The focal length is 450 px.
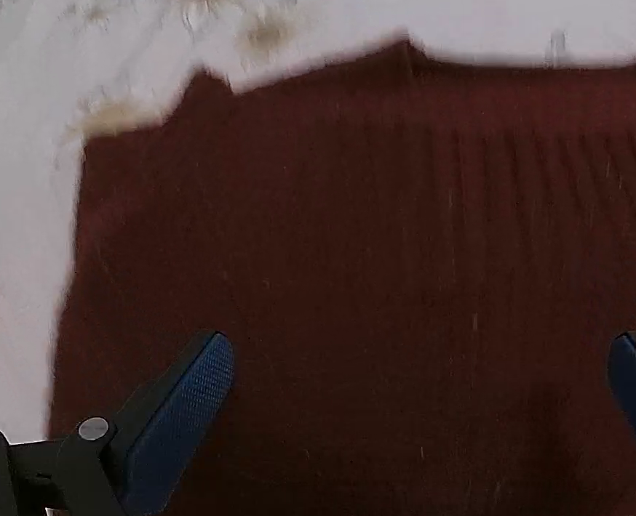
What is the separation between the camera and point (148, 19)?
1.028ft

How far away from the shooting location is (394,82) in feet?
0.731

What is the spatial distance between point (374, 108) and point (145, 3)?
0.259 m

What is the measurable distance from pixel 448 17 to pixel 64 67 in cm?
31.3

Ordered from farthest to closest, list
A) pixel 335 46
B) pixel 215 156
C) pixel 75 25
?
pixel 75 25, pixel 335 46, pixel 215 156

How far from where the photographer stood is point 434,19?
10.30 inches

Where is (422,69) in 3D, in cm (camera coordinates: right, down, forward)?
(5.5, -10.5, 22.8)

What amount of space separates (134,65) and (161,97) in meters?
0.053

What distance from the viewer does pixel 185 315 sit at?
0.177m

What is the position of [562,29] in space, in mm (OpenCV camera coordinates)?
(162, -156, 243)

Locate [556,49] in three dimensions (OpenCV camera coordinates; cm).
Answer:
(15.0, -13.5, 23.7)

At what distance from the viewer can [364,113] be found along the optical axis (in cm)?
21.5

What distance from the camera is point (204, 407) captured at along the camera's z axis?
0.109m

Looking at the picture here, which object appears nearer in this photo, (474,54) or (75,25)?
(474,54)

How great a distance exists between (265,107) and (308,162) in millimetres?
45

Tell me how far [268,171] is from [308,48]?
11.3 centimetres

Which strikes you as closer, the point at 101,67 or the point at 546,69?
the point at 546,69

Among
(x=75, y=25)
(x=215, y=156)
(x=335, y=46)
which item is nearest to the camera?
(x=215, y=156)

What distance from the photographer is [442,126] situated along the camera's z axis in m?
0.207

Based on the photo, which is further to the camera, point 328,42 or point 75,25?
point 75,25

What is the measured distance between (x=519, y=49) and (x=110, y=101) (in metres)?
0.277

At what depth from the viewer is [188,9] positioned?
31.0 centimetres

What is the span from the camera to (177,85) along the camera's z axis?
270mm
